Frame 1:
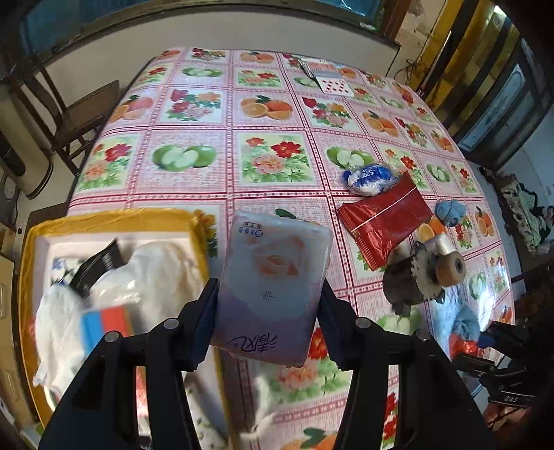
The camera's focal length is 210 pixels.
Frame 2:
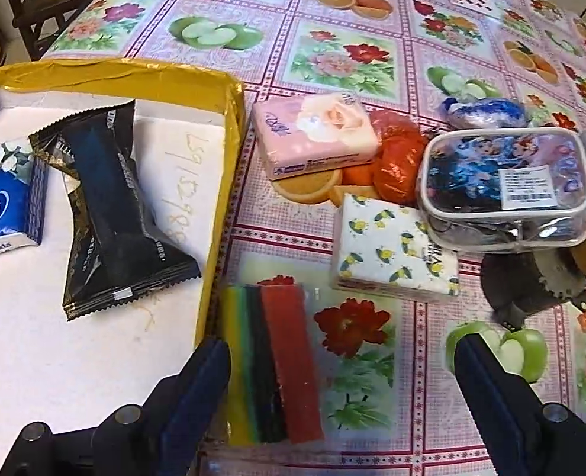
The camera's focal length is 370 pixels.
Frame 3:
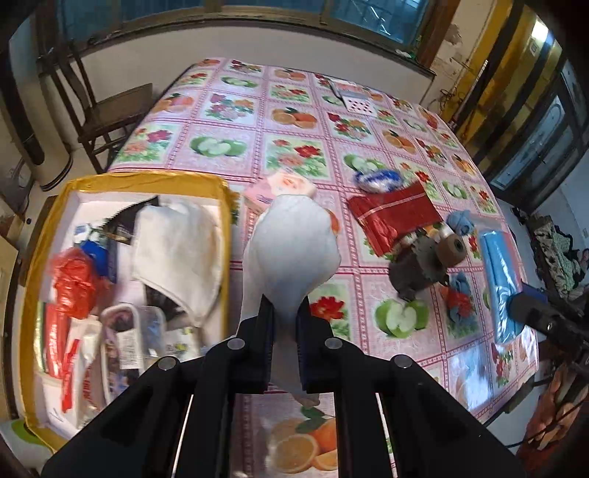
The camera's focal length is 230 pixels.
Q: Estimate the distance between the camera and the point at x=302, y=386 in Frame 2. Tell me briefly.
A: Its depth is about 170 mm.
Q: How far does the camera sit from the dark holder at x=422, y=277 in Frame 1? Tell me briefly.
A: 173 mm from the camera.
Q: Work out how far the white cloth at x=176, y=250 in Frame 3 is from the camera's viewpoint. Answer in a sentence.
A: The camera is 178 mm from the white cloth at x=176, y=250 in Frame 3.
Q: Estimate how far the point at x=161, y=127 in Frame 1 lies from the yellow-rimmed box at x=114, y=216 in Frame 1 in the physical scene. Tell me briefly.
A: The distance is about 174 mm.
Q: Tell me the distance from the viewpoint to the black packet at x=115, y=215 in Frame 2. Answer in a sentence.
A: The camera is 173 mm from the black packet at x=115, y=215 in Frame 2.
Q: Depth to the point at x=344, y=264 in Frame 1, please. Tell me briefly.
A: Estimated at 227 mm.
